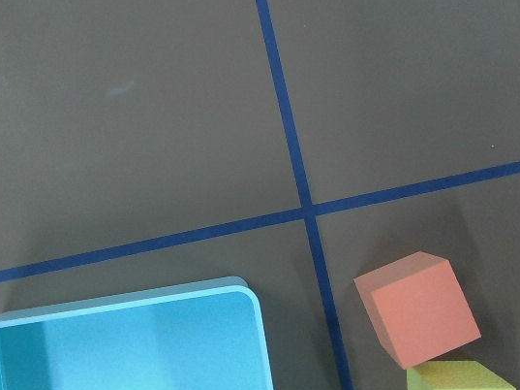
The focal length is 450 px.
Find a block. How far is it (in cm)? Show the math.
Position in the image: (420, 315)
Edges: (397, 261), (437, 355)
Span in the image = √((437 - 397)² + (355 - 261)²) = 102 px
Actual span ≈ 7.8 cm
Depth = focal length · actual span / span in the image = 450 · 7.8 / 102 = 34.4 cm
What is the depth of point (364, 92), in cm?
40.3
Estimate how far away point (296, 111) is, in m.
0.41
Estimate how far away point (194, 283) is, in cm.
38.8
